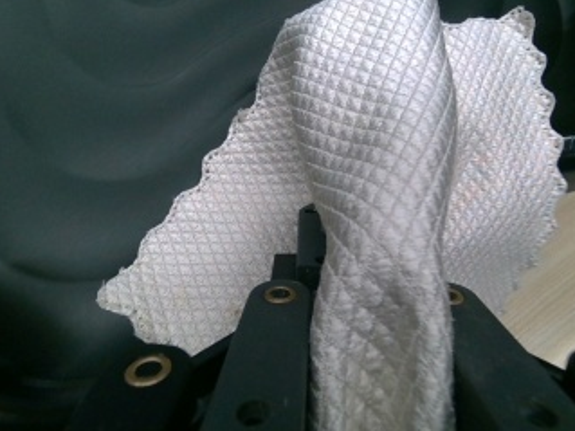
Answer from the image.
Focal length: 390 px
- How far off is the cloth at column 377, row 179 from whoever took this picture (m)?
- 0.076 m
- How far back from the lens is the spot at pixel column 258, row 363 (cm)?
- 6.0 cm
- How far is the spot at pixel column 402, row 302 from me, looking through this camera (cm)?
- 6.7 cm
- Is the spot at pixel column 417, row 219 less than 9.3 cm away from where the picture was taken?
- yes
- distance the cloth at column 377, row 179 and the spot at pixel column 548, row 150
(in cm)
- 8.7 cm
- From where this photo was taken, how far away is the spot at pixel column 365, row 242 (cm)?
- 7.2 cm
